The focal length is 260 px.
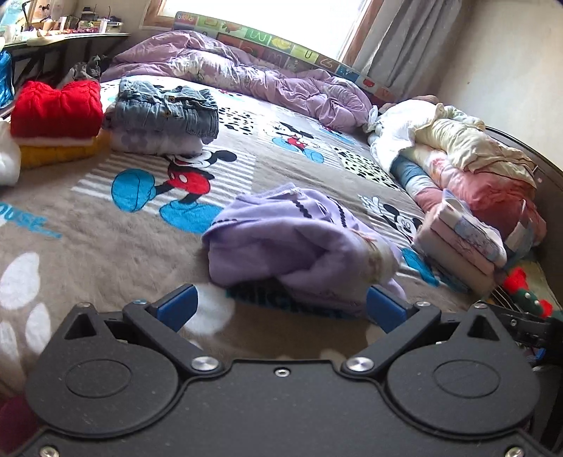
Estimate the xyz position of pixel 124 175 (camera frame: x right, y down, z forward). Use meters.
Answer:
(-0.276, -0.090, 0.392)

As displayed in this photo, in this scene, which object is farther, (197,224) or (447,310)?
(447,310)

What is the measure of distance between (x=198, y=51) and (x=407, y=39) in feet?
4.783

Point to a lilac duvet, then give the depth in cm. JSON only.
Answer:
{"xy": [246, 77], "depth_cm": 130.4}

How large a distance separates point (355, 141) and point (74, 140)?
1.339m

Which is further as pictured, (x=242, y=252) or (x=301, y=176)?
(x=301, y=176)

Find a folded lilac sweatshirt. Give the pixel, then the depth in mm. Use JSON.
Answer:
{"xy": [299, 242], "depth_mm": 273}

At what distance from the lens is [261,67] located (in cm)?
145.0

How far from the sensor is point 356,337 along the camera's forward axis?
1.075 ft

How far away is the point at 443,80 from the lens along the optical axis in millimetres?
1567

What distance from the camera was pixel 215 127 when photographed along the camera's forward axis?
19.88 inches

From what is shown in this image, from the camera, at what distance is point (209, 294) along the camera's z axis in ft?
0.963

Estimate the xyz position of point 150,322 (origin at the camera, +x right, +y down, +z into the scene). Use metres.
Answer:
(-0.045, 0.032, 0.076)

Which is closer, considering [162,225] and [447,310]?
[162,225]

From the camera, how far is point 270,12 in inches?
54.27

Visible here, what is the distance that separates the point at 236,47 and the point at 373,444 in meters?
1.905

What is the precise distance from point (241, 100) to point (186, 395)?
4.238 ft

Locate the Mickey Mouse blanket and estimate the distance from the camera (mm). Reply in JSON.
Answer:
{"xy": [88, 229], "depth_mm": 277}

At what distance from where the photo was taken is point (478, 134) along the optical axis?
0.728m

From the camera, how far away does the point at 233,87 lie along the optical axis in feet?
4.217
